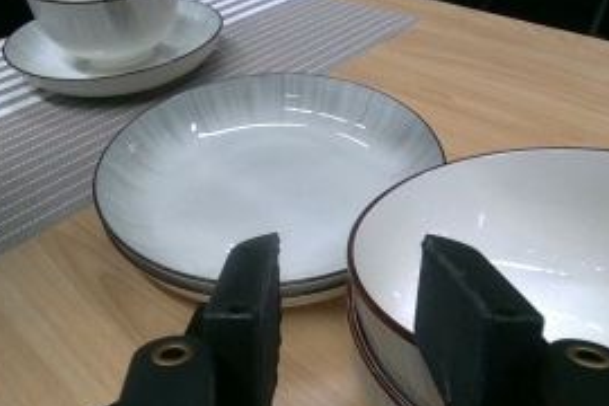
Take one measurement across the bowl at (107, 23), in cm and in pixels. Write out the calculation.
Physical size ≈ 9.6 cm
Edges: (39, 25), (170, 25)
Size in the image = 170 - 39 = 131 px
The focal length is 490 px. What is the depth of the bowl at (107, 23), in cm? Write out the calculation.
Distance = focal length * physical size / size in the image = 490 * 9.6 / 131 = 35.9 cm
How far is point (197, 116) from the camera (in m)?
0.306
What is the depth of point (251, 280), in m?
0.084
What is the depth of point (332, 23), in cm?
49.5
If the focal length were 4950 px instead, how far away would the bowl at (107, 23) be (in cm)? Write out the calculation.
Distance = focal length * physical size / size in the image = 4950 * 9.6 / 131 = 362.7 cm
